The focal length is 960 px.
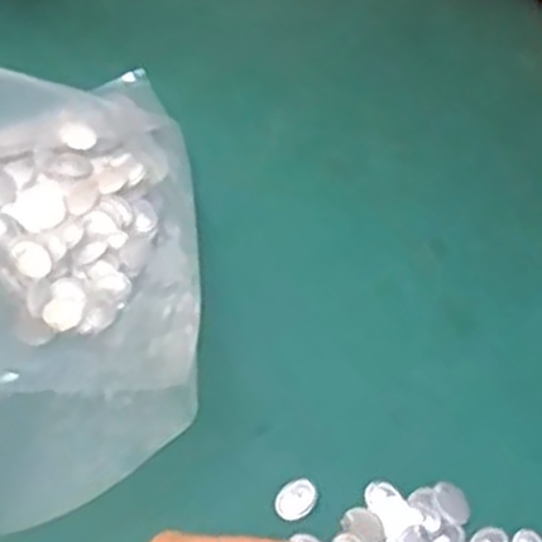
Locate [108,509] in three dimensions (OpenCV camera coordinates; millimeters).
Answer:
(-66, 97, 400)

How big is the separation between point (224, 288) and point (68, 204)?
87mm

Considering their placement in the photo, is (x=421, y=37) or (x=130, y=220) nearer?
(x=130, y=220)

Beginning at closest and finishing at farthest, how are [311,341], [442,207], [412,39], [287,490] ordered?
[287,490] < [311,341] < [442,207] < [412,39]

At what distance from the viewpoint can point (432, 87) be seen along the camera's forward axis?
1.842 ft

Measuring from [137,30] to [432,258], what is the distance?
0.23 meters

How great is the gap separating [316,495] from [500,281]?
14.5 cm

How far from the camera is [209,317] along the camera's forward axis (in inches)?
17.99

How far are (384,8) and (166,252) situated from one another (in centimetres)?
24.0

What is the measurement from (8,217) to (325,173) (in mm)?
165

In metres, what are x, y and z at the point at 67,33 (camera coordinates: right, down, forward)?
(-0.119, -0.140, 0.574)

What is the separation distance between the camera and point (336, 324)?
459 mm

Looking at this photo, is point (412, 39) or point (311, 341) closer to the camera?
point (311, 341)

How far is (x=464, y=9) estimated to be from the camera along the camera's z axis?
0.61 m

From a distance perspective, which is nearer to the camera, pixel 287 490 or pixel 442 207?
pixel 287 490

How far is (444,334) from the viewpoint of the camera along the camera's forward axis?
1.491 ft

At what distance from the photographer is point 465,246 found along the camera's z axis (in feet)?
1.59

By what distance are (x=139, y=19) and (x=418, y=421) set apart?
0.991 feet

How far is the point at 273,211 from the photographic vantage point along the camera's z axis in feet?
1.65

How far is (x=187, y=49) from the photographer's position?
56.9 cm

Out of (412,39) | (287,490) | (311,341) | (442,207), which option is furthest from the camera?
(412,39)

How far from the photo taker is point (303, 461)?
16.53 inches

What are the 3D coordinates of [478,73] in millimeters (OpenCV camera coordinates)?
(125, -119, 572)
